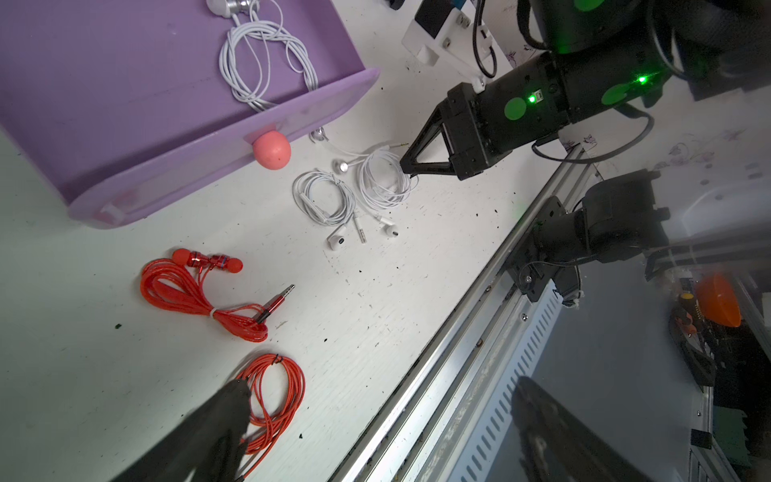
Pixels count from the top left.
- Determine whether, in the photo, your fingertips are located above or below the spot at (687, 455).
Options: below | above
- above
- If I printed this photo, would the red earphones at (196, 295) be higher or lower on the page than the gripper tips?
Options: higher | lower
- higher
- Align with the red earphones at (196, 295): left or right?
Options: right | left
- left
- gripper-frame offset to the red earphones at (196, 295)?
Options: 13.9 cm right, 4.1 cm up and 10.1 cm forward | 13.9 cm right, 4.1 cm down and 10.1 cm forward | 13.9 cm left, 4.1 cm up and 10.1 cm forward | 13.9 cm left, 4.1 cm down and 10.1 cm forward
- 13.9 cm left, 4.1 cm down and 10.1 cm forward
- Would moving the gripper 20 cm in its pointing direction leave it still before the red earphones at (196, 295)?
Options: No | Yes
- No
